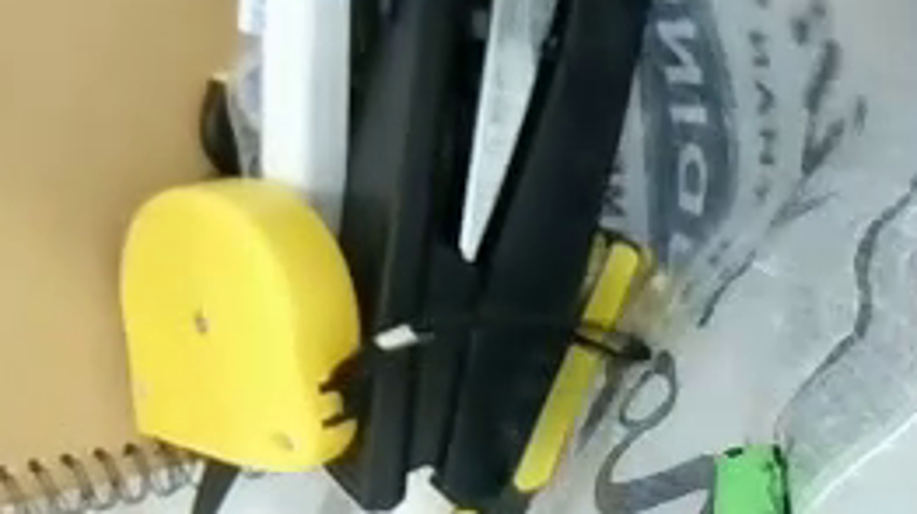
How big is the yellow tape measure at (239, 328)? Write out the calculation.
Physical span ≈ 6.6 cm
Endpoints: (239, 180), (239, 470)
Apparent span = 470 - 180 = 290 px
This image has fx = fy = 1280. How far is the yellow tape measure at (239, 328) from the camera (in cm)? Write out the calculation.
Distance from the camera = focal length × physical span / apparent span = 1280 × 6.6 / 290 = 29.1 cm
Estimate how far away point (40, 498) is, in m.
0.282
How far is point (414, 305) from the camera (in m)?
0.274
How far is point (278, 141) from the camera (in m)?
0.286
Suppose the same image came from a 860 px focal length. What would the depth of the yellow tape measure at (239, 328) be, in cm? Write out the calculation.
Distance from the camera = focal length × physical span / apparent span = 860 × 6.6 / 290 = 19.6 cm
